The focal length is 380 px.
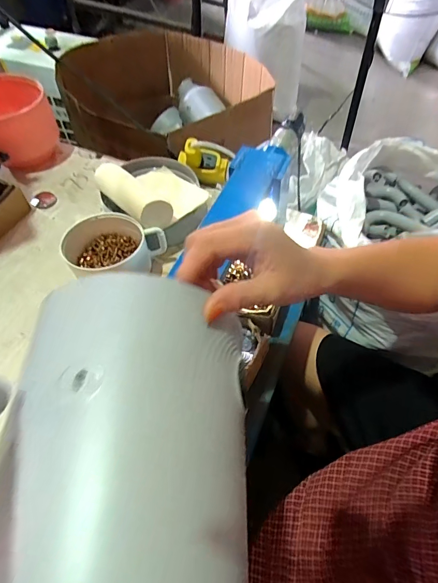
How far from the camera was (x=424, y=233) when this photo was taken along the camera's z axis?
25.49 inches

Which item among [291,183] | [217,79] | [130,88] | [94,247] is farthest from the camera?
[130,88]

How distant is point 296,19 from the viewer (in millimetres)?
1813

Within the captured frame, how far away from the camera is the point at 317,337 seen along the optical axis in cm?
71.9

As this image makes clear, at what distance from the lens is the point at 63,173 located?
2.579 feet

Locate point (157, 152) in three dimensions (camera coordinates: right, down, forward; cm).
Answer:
(-14.4, -36.6, 103.2)

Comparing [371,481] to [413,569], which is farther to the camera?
[371,481]

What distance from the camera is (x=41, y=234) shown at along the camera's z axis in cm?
68.7

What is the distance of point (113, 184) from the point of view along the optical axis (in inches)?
23.32

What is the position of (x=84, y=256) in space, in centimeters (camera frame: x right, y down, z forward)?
(-18.9, -5.2, 60.4)

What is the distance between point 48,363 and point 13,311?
0.405m

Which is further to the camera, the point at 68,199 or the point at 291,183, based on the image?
the point at 291,183

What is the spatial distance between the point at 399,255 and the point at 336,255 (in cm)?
8.0

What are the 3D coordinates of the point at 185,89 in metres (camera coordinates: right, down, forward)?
(-0.101, -0.761, 1.463)

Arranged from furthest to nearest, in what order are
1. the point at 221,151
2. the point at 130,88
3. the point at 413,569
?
the point at 130,88, the point at 221,151, the point at 413,569

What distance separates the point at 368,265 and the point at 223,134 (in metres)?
0.840

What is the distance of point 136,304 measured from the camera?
0.884 feet

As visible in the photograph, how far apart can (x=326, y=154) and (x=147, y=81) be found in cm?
95.1

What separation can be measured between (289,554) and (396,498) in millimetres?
152

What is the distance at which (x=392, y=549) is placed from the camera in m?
0.430

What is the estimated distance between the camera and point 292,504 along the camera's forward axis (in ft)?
1.663

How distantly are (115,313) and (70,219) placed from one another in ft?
1.594
